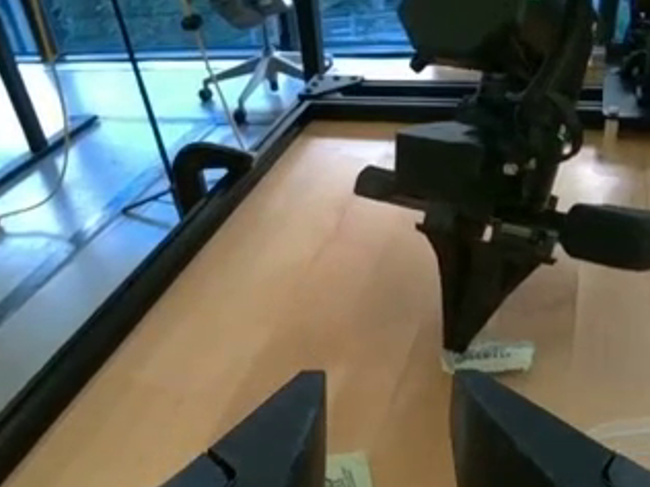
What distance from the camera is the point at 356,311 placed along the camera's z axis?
46.2 centimetres

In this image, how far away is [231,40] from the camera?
260.3 cm

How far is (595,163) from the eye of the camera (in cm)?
57.9

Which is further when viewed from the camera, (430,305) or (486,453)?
(430,305)

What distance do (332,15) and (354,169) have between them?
7.631ft

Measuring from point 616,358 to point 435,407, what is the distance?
0.113 meters

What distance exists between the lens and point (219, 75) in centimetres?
253.8

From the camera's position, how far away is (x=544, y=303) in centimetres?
43.8

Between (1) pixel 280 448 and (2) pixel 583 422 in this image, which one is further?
(2) pixel 583 422

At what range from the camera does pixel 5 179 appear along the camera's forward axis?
7.136 feet

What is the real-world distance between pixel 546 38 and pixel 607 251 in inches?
4.37

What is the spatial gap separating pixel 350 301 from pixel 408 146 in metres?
0.151

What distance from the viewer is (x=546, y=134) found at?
353 millimetres

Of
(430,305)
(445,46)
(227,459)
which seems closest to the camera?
(227,459)

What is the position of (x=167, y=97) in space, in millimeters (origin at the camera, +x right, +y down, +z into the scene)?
(-605, -558, 2611)

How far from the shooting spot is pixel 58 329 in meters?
1.554

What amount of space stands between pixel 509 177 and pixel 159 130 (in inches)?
76.60

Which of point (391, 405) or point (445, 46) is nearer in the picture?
point (445, 46)

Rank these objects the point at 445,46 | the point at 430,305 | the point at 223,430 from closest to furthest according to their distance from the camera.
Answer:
the point at 445,46
the point at 223,430
the point at 430,305

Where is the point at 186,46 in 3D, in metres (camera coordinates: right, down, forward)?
(-0.564, -0.799, 2.773)

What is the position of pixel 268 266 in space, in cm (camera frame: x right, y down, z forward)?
(-4.4, 1.8, 52.4)

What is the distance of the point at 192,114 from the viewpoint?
243.6 centimetres

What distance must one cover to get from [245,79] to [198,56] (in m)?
0.423
